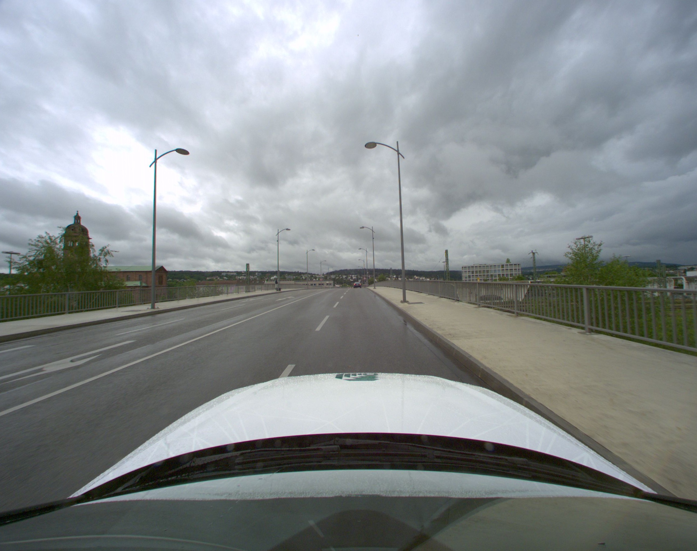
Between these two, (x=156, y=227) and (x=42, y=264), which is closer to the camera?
(x=156, y=227)

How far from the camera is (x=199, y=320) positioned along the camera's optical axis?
27.9 ft

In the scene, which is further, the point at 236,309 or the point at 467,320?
the point at 236,309

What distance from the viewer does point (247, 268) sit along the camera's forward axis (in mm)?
49566

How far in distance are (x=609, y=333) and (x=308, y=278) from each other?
170 ft

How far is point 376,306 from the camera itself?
40.0 ft

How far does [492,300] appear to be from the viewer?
366 inches

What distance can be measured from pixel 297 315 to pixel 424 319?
4392mm

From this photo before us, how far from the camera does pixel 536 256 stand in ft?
253

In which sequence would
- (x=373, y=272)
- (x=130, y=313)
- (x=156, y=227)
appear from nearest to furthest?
(x=130, y=313) < (x=156, y=227) < (x=373, y=272)

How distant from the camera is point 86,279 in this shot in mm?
18904

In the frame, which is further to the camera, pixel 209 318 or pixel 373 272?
pixel 373 272

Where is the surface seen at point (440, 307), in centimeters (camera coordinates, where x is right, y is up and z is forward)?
(311, -117, 927)

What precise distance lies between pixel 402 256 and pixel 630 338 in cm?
982

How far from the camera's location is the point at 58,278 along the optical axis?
20589mm

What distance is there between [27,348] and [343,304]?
10.1 meters

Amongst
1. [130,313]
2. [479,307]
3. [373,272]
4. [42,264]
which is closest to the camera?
[479,307]

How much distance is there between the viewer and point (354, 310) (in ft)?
34.3

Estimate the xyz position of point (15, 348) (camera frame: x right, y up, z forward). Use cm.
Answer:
(-644, -140, 498)

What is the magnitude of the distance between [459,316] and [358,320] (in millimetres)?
2864

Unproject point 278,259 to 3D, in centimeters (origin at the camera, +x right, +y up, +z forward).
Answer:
(-1049, 202, 3649)

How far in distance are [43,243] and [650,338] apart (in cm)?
3662

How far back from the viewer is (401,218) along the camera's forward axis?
14028 millimetres
